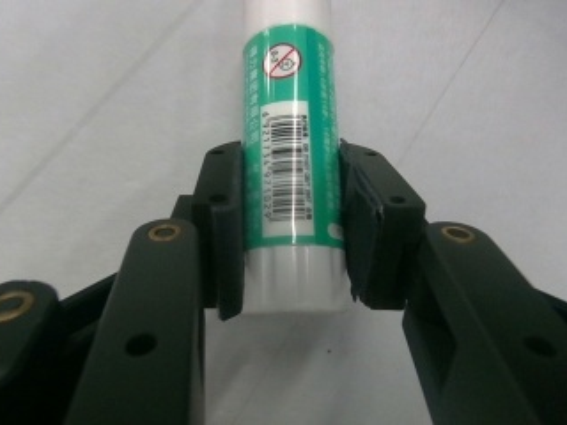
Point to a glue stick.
(287, 133)

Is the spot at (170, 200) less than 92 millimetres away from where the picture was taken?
No.

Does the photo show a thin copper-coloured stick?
No.

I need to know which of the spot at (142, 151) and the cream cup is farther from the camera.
No cream cup in view.

